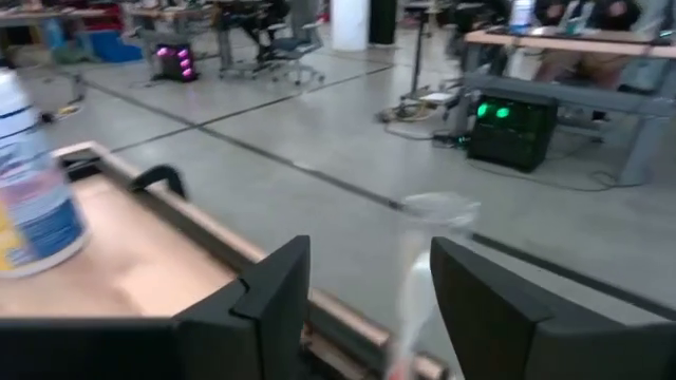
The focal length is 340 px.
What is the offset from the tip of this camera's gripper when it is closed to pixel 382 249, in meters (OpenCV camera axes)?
(0.214, 0.273, 1.606)

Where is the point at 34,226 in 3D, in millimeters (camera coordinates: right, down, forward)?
(-335, 39, 376)

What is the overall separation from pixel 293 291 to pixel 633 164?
2945 millimetres

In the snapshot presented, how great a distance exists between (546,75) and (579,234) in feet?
4.39

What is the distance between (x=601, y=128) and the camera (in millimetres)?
2798

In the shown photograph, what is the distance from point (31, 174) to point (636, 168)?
299.6cm

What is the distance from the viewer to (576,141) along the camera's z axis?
9.333 ft

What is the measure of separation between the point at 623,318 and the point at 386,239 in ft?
3.32

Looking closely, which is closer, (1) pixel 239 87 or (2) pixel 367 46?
(1) pixel 239 87

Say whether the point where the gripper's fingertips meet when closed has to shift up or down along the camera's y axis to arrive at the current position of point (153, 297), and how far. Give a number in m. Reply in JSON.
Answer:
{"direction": "down", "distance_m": 0.096}

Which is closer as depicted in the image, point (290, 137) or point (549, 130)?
point (549, 130)

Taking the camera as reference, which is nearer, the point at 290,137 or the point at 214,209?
the point at 214,209

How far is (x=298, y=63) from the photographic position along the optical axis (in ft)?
15.38

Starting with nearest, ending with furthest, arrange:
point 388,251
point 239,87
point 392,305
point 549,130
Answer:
1. point 392,305
2. point 388,251
3. point 549,130
4. point 239,87

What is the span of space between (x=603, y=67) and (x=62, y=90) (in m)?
5.45

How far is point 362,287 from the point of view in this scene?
1492mm

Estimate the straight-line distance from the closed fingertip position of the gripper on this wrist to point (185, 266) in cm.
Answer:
36.4

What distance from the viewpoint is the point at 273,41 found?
4302 millimetres

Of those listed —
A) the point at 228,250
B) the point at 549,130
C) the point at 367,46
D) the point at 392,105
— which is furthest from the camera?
the point at 367,46

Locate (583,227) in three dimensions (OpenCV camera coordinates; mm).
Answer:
(1332, 197, 1846)

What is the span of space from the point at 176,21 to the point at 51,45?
1954 mm

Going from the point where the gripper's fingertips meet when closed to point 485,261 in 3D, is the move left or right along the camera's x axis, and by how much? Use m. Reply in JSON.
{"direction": "right", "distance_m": 0.026}

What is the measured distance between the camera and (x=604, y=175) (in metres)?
2.35

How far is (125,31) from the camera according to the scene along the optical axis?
5506mm

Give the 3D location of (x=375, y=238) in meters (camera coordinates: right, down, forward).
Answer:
(0.195, 0.244, 1.790)

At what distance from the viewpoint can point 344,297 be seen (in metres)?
1.45

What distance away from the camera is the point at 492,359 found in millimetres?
70
